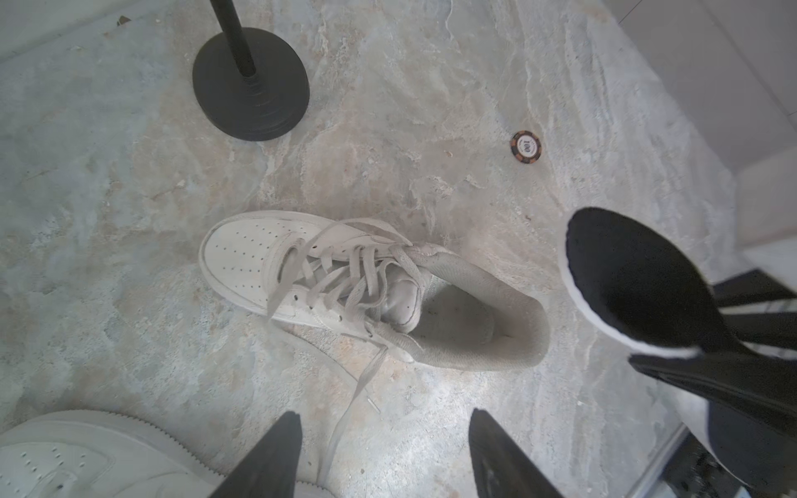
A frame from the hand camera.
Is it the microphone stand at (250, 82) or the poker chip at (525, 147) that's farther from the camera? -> The poker chip is the more distant one.
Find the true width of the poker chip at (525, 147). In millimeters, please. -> roughly 40mm
